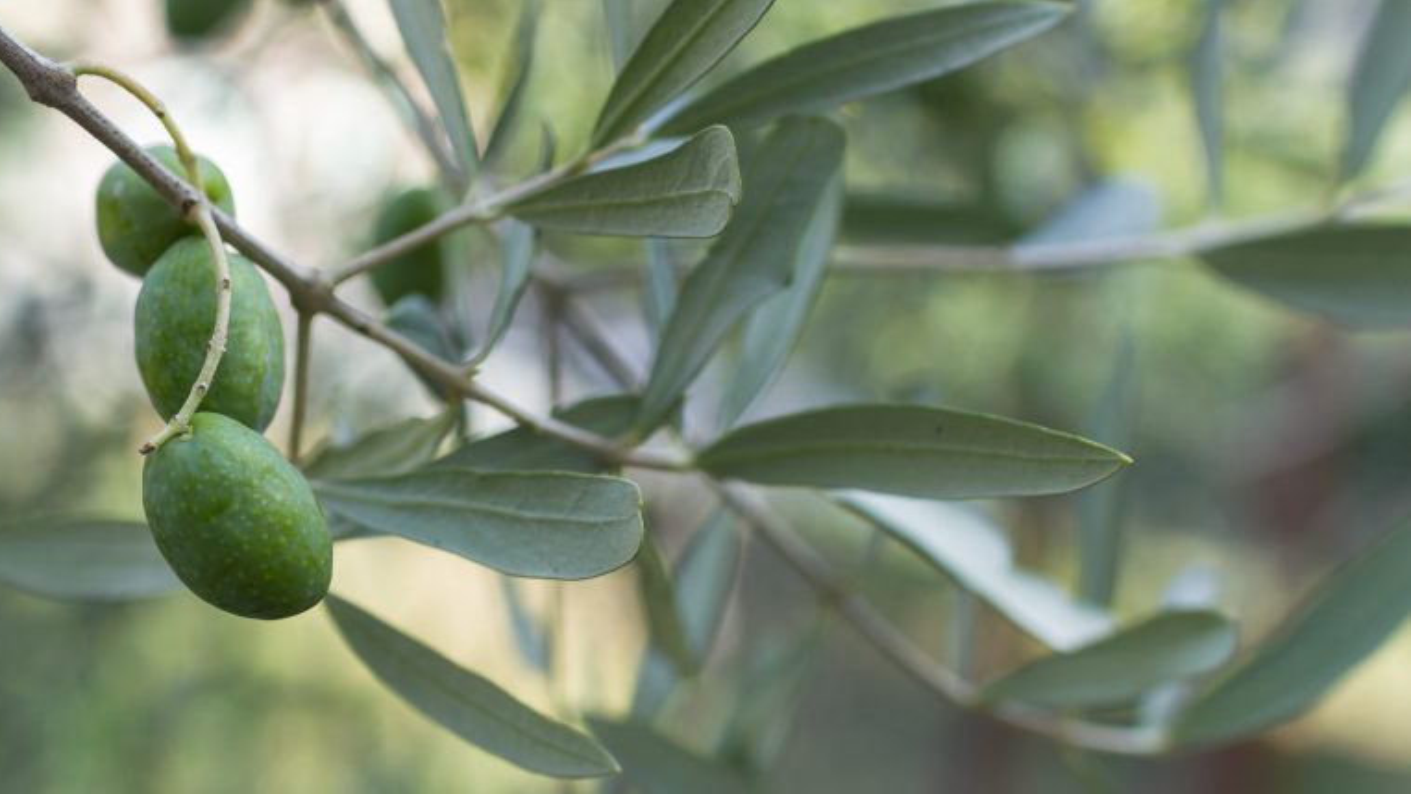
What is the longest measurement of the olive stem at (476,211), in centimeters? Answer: 3.7 cm
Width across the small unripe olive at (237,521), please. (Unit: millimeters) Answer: 15 mm
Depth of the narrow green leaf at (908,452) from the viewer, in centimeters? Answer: 25.1 cm
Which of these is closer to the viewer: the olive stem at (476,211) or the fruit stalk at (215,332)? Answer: the fruit stalk
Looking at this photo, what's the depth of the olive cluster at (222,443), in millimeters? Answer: 224 mm
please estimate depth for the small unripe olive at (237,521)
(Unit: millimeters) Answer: 222 mm
